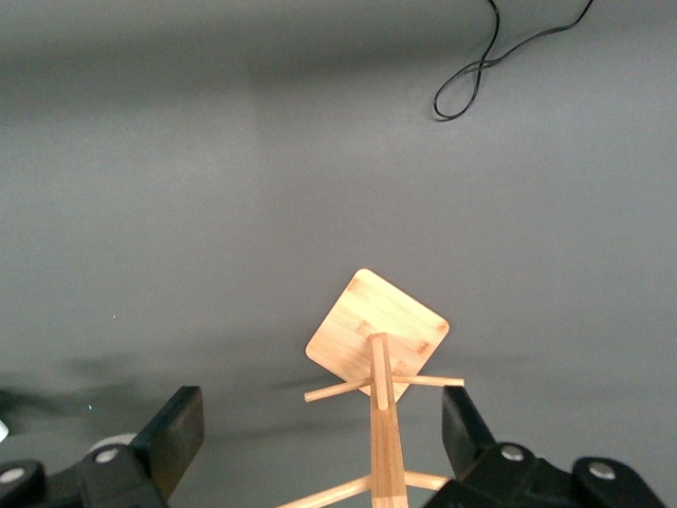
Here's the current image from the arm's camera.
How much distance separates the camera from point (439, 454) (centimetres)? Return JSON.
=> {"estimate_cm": 64.0}
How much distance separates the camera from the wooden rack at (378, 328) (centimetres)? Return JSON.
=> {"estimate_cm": 60.6}
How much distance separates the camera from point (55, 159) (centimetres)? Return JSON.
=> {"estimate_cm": 60.2}
